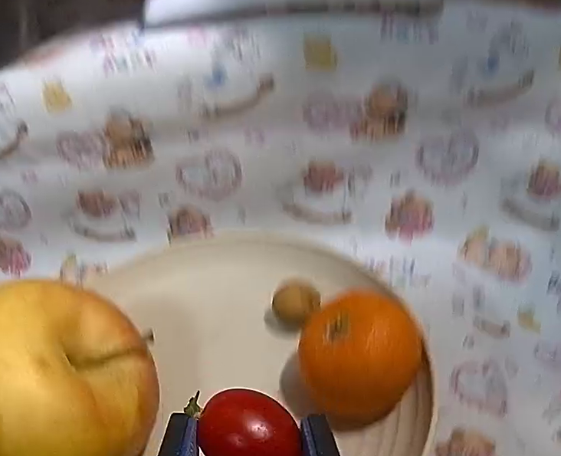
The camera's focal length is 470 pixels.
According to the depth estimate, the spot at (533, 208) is 253 millimetres from the camera.
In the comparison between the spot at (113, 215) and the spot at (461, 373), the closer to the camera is the spot at (461, 373).
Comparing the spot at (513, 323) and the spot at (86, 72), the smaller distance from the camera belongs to the spot at (86, 72).
